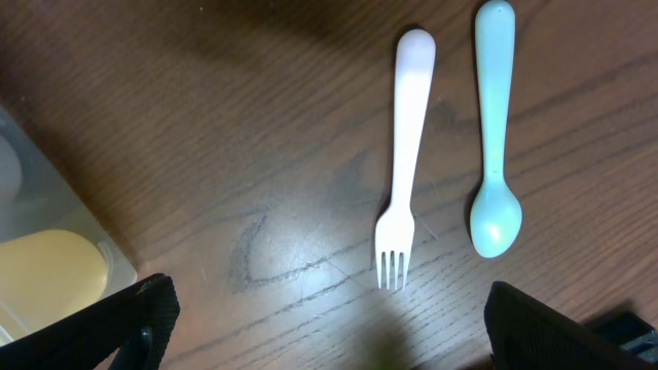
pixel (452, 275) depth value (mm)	234
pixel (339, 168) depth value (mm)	213
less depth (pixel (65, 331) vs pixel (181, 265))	pixel (65, 331)
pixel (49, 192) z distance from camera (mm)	211
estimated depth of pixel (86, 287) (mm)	202
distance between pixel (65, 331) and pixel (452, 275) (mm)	223
